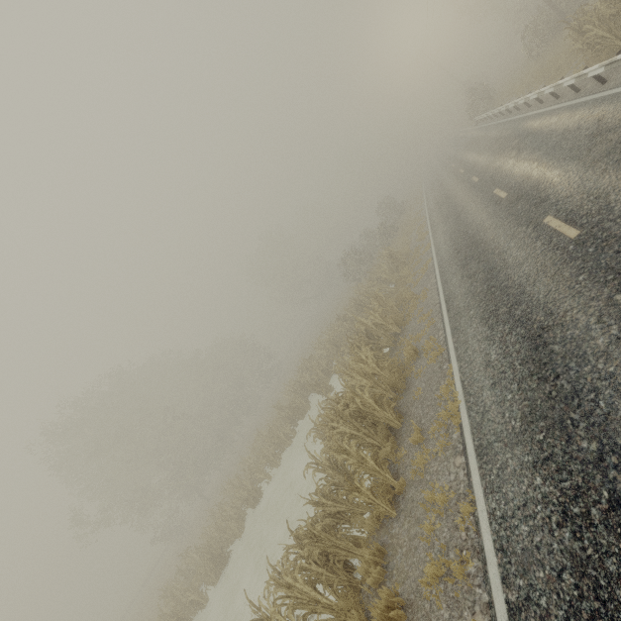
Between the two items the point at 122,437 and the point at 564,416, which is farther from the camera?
the point at 122,437

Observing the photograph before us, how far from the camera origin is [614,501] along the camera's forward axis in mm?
3327

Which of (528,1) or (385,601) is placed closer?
(385,601)

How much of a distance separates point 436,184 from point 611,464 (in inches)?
1196

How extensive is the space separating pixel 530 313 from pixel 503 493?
3492 millimetres

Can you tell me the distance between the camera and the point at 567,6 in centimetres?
2012

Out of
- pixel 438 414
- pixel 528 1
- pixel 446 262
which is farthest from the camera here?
pixel 528 1

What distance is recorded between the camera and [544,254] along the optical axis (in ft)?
23.3

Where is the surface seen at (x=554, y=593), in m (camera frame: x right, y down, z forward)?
(2.53, 2.94, 3.34)

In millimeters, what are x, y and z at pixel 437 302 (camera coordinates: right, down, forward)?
(4682, -300, 11747)

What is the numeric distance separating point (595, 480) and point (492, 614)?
2.02m

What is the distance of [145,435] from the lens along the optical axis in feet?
98.6

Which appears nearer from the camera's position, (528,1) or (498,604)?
(498,604)

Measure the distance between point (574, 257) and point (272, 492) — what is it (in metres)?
18.1

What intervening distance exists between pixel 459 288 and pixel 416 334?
2329mm

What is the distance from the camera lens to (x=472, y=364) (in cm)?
710

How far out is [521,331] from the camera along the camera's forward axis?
6248 mm

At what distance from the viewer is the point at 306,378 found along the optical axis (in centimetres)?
2245

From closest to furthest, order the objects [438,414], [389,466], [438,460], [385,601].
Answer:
1. [385,601]
2. [438,460]
3. [438,414]
4. [389,466]
